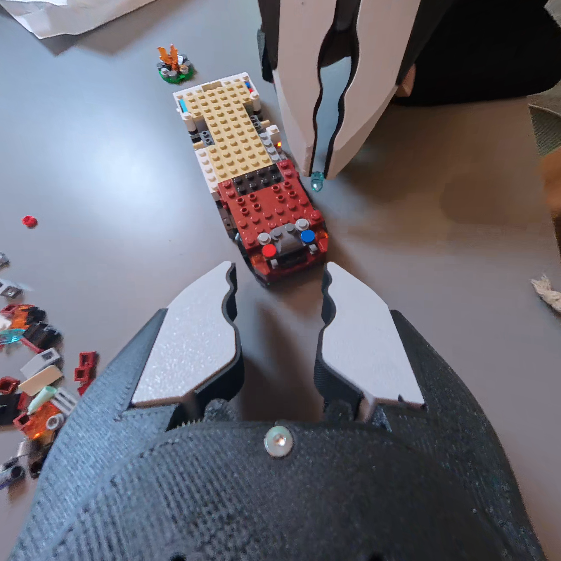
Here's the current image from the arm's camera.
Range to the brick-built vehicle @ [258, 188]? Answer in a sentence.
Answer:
The distance between the lens and the brick-built vehicle @ [258, 188] is 16 cm.
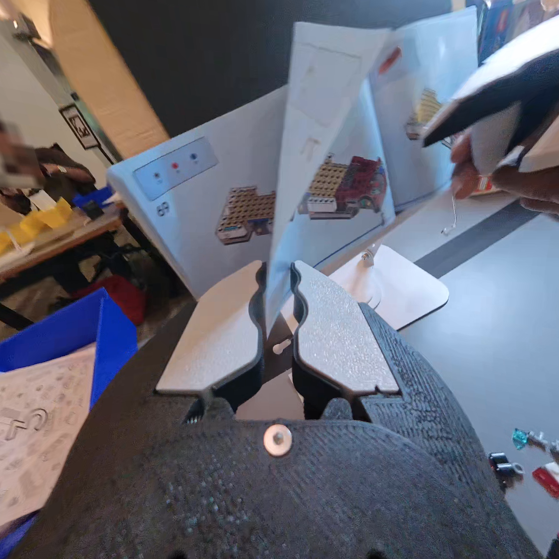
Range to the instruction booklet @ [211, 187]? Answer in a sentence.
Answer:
The distance between the lens and the instruction booklet @ [211, 187] is 16 cm.
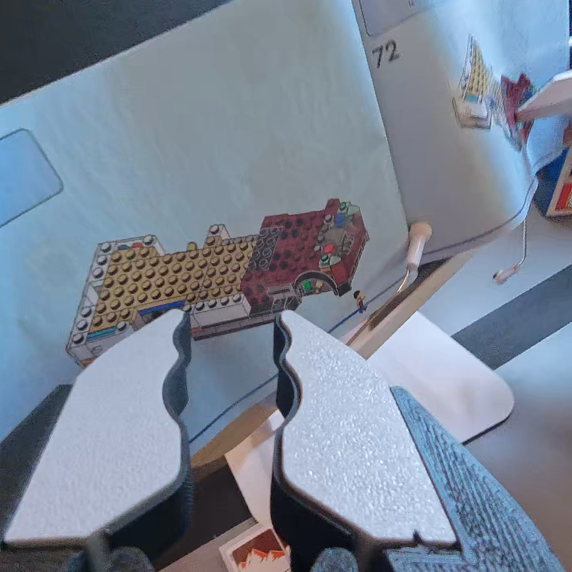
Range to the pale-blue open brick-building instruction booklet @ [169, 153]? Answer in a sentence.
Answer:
The distance between the lens and the pale-blue open brick-building instruction booklet @ [169, 153] is 13 cm.
